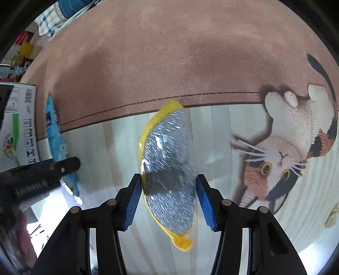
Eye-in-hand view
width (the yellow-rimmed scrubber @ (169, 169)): 50 millimetres
